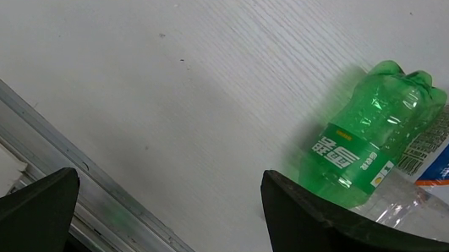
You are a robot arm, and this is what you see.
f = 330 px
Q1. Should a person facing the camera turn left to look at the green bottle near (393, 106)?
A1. yes

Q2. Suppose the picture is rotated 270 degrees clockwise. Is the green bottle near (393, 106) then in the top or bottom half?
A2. top

